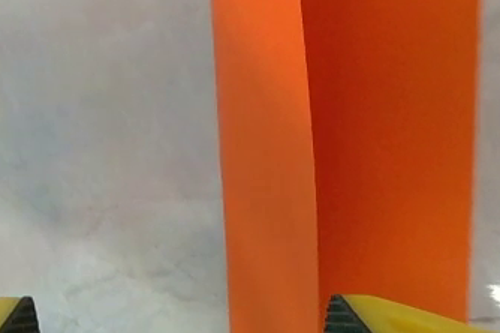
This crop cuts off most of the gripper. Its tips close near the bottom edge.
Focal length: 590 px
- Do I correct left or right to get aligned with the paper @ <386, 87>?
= right
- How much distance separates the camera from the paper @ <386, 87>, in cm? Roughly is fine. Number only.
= 19
